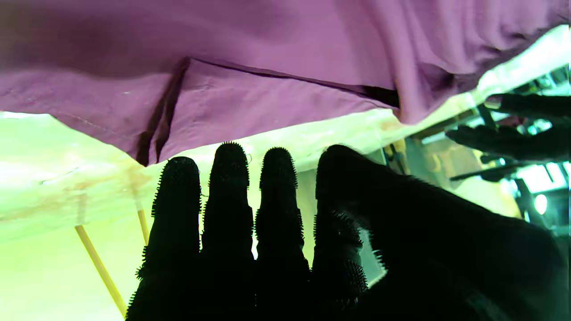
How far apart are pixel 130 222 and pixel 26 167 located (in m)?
0.344

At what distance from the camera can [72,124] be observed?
137 mm

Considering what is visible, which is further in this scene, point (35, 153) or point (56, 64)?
point (35, 153)

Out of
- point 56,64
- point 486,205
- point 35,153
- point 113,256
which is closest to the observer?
point 56,64

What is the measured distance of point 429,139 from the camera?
5.189 feet

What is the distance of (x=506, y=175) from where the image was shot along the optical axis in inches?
27.23

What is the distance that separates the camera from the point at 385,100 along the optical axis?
0.819 ft

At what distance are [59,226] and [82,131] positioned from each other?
350 millimetres

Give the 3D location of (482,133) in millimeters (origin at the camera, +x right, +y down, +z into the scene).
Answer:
(246, -36, 296)

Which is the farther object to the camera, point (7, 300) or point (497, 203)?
point (497, 203)

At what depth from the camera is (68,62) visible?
97 millimetres

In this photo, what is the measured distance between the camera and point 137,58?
108mm

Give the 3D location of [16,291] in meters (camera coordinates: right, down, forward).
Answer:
(-0.392, 0.189, 0.350)

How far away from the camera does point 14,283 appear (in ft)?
1.153

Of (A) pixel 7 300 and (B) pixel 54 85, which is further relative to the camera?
(A) pixel 7 300

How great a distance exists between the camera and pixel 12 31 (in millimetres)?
78

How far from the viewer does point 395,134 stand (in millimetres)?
624

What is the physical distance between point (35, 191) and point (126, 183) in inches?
3.15

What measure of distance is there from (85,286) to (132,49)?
1.553ft

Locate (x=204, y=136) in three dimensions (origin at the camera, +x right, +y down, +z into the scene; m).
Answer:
(-0.067, -0.023, 0.212)

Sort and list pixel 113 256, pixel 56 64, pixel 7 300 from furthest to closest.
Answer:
pixel 113 256, pixel 7 300, pixel 56 64

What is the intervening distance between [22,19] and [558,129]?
393 mm

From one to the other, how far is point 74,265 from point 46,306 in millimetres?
63
